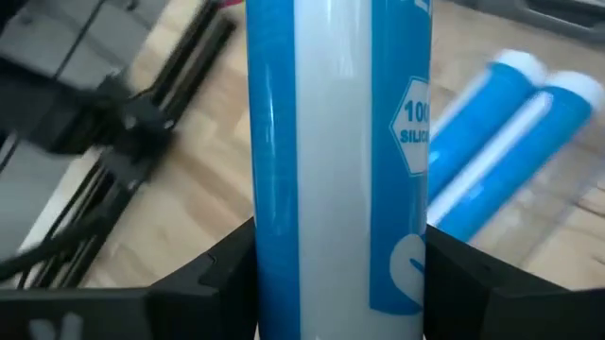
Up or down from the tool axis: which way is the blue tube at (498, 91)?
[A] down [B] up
B
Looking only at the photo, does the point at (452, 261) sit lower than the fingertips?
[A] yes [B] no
A
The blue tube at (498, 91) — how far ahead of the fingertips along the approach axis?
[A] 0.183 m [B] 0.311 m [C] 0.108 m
A
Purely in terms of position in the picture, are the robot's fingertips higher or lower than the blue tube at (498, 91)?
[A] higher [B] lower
B
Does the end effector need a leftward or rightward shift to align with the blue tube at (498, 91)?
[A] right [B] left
A
